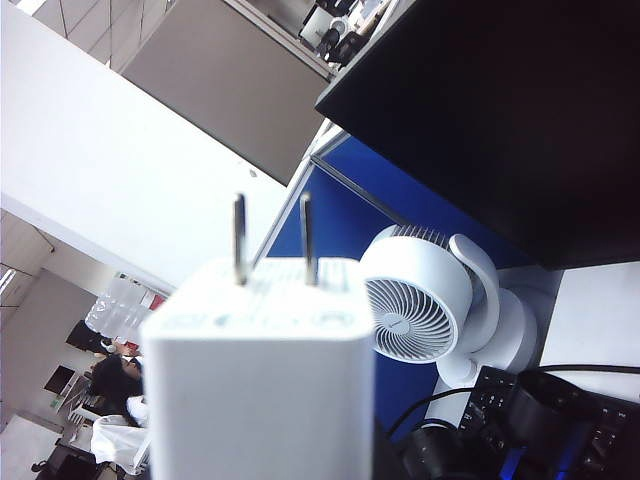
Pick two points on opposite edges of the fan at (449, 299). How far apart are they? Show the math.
Actual size ≈ 26.3 cm
Opposite edges: (438, 233), (464, 385)
Size in pixels = √((464 - 438)² + (385 - 233)²) = 154 px
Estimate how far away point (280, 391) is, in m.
0.063
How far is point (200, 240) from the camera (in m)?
1.872
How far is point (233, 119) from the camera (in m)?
1.967
